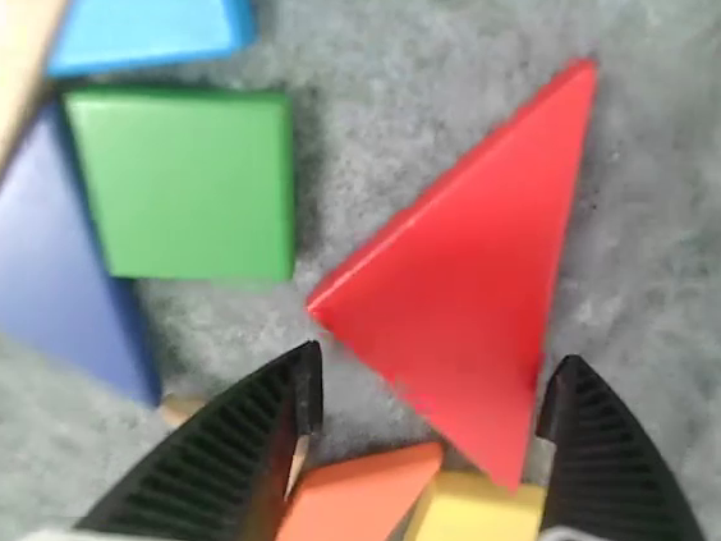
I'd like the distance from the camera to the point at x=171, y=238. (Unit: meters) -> 0.11 meters
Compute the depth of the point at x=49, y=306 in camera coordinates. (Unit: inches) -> 5 inches
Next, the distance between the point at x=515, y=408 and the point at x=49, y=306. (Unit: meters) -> 0.10 meters
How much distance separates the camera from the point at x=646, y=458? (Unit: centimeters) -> 9 centimeters
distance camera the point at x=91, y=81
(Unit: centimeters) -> 11 centimeters
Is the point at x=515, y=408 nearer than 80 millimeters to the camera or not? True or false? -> False
